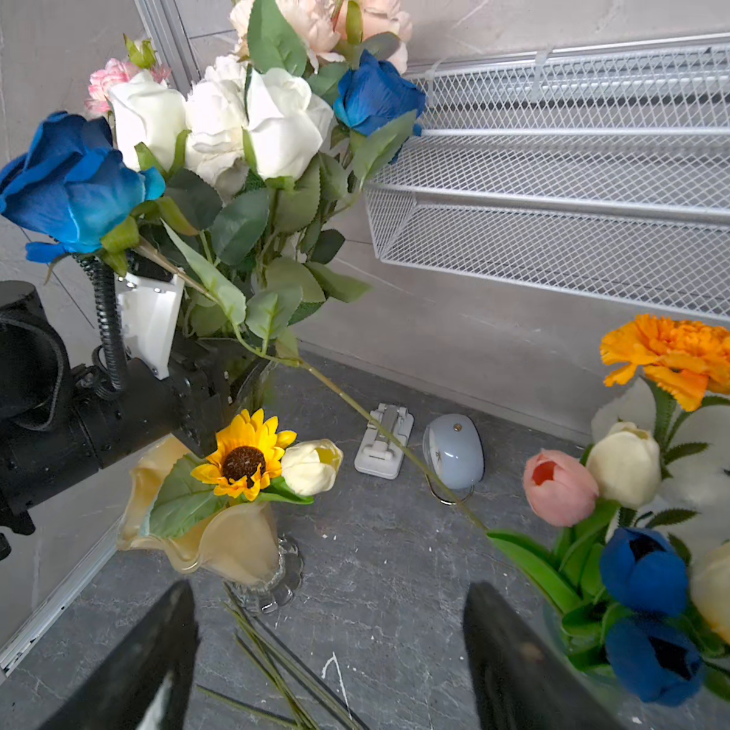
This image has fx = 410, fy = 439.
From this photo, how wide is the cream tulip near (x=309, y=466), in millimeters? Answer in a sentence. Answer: The real-world width of the cream tulip near (x=309, y=466) is close to 38 mm.
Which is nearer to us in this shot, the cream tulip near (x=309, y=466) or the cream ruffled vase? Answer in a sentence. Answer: In the comparison between the cream tulip near (x=309, y=466) and the cream ruffled vase, the closer to the camera is the cream tulip.
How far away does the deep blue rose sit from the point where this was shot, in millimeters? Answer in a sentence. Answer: The image puts the deep blue rose at a depth of 169 mm.
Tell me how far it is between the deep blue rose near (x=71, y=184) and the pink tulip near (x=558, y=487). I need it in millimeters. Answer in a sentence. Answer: From the deep blue rose to the pink tulip near (x=558, y=487) it is 263 mm.
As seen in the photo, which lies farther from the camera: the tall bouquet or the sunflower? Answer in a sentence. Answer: Seen from the camera, of the tall bouquet and the sunflower the further one is the sunflower.
